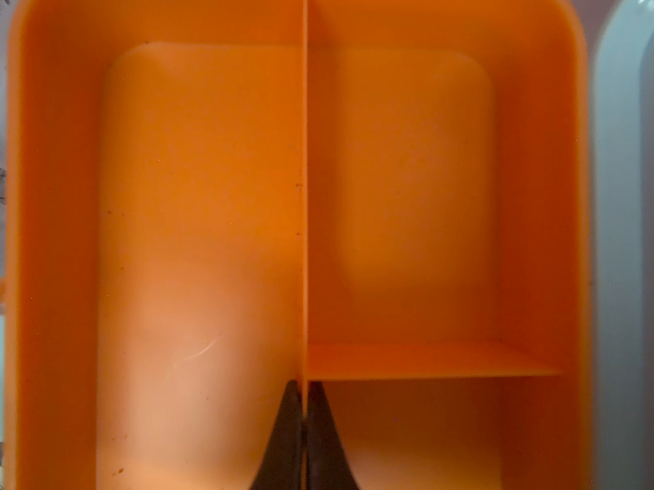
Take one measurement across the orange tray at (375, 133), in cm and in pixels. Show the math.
Real size ≈ 15.8 cm
Edges: (7, 245), (587, 245)
Size in the image = 587 - 7 = 580 px
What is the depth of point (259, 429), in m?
0.10
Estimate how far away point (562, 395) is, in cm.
8.6
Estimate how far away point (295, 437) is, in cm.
7.0
